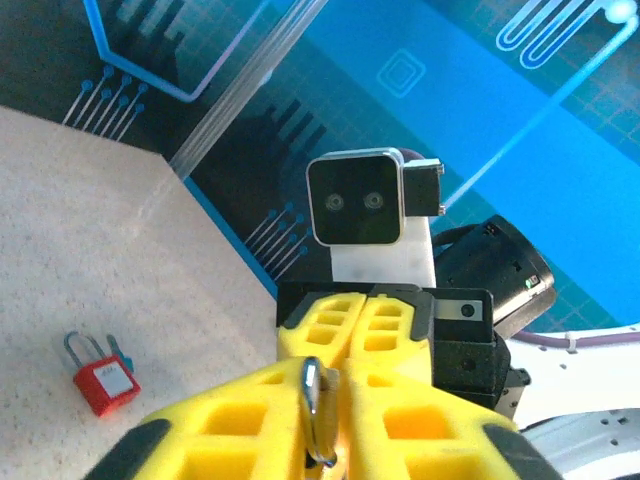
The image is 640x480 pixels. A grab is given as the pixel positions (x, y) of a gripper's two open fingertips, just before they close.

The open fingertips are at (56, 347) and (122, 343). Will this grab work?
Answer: No

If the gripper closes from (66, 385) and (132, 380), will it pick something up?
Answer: Yes

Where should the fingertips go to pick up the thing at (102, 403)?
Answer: [[86, 360], [124, 417]]

